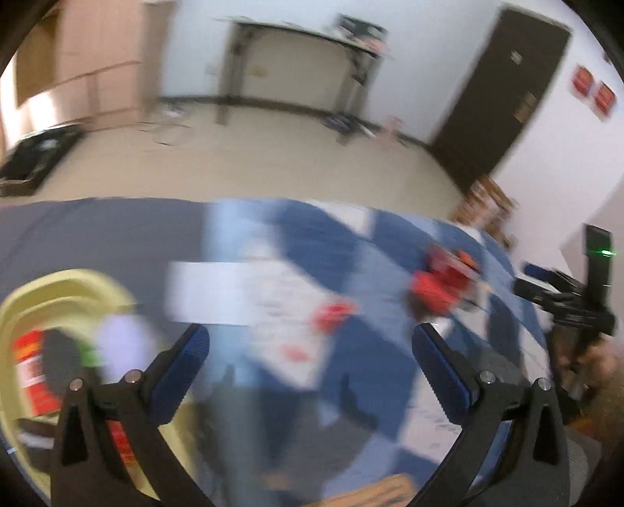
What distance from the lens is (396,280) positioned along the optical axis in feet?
0.97

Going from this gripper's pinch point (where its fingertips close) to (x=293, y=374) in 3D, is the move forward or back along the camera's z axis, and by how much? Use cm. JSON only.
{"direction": "forward", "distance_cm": 7.4}

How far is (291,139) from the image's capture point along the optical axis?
1.43 m

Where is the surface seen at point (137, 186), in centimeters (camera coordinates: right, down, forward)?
(-81.6, -32.7, 89.2)

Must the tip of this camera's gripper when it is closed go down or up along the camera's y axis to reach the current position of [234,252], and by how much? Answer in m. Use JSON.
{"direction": "up", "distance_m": 0.037}

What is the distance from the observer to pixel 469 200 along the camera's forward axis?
48.63 inches

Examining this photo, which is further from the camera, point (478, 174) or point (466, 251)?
point (478, 174)

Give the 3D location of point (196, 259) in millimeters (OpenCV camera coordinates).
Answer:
(-122, 5, 241)

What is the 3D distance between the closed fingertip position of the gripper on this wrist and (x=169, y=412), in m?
0.09

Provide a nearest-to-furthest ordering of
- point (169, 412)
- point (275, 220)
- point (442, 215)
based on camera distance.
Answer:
1. point (169, 412)
2. point (275, 220)
3. point (442, 215)

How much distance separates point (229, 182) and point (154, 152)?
1.744ft

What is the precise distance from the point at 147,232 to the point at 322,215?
0.752 feet

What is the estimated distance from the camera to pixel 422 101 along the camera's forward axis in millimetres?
1669

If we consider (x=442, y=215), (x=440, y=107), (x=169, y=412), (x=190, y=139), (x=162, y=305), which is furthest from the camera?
(x=440, y=107)

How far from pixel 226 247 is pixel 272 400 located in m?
0.17

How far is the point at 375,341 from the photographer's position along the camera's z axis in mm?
242

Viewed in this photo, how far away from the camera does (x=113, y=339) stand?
0.540 feet

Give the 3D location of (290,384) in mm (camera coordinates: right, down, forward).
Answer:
(-17, 119, 199)

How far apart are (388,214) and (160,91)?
196.6 cm

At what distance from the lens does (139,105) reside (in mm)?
1030

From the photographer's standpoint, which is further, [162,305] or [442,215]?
[442,215]

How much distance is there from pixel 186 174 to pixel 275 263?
1021 millimetres

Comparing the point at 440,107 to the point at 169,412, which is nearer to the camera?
the point at 169,412

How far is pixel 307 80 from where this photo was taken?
1525 millimetres

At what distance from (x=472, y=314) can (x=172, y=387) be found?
14.87 inches

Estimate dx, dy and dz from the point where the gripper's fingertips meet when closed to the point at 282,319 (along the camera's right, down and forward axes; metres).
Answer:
(-0.026, 0.028, 0.099)

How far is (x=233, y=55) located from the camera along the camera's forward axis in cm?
122.2
